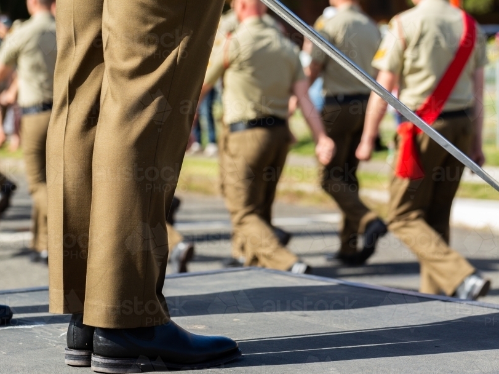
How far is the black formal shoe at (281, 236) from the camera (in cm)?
1198.9
